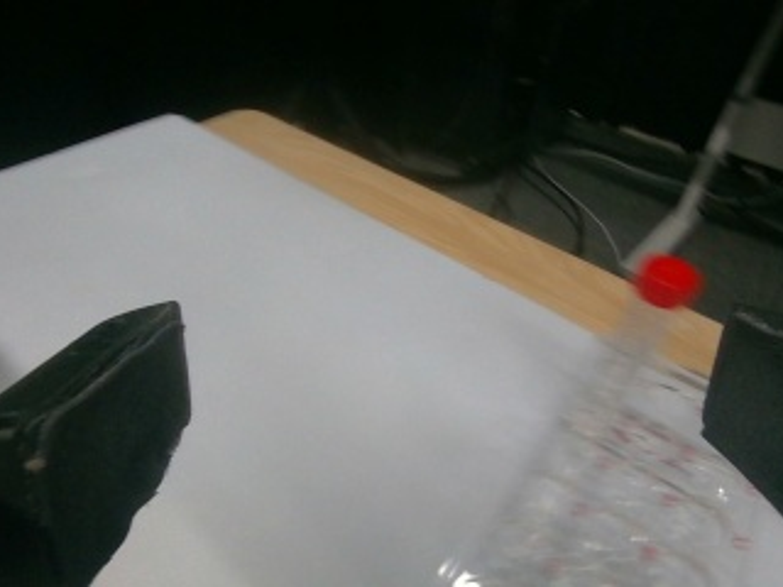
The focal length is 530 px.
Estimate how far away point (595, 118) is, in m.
2.087
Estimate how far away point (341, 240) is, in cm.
41.6
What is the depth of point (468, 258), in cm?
43.8
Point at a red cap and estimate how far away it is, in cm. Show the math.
Pixel: (666, 282)
Edges: (657, 304), (679, 260)
Apparent size = √((679 − 657)² + (304 − 260)²) = 49 px
Real size ≈ 1.9 cm
Depth = focal length × real size ÷ apparent size = 530 × 1.9 ÷ 49 = 20.6 cm
